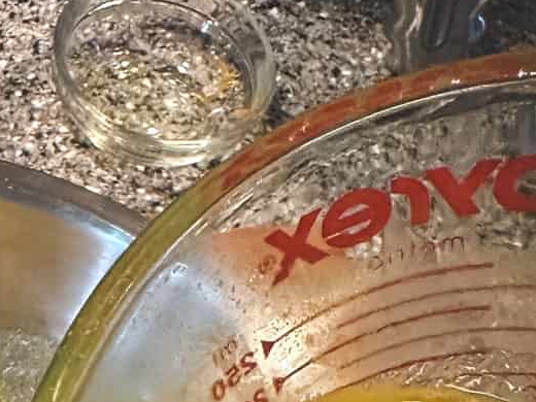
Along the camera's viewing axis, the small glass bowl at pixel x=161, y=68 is 27.7 in out.
